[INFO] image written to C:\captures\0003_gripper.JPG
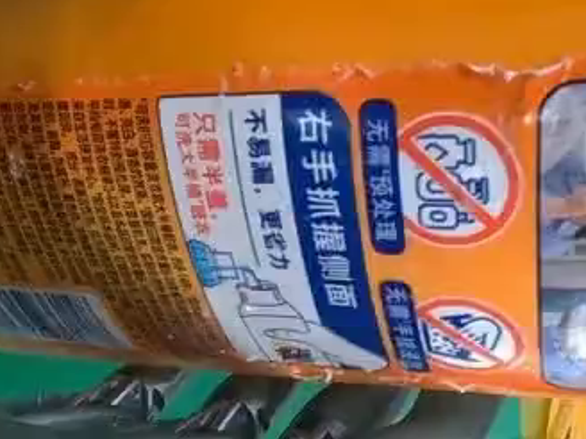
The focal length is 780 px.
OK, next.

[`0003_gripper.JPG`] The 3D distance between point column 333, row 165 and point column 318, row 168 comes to 0.2 cm.
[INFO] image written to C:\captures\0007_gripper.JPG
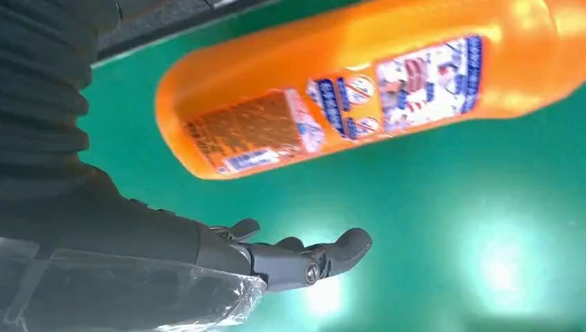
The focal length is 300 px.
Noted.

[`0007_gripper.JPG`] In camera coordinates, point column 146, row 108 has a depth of 25.8 cm.
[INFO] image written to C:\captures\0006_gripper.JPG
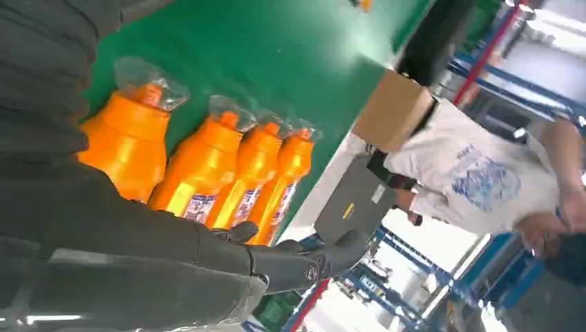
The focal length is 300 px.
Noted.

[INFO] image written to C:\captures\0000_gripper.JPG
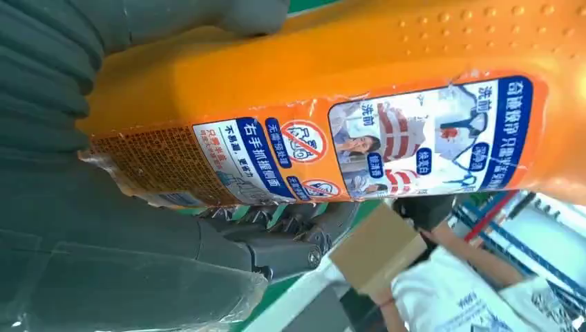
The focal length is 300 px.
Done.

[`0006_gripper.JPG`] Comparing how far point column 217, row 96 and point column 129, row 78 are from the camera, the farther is point column 217, row 96.
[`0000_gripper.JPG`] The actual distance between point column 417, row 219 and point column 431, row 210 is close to 4.5 cm.
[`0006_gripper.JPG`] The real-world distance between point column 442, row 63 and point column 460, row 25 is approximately 10.2 cm.
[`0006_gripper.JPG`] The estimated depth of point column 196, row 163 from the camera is 33.2 cm.
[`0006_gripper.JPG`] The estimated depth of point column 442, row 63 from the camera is 80.1 cm.
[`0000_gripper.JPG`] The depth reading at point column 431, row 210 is 73.6 cm.
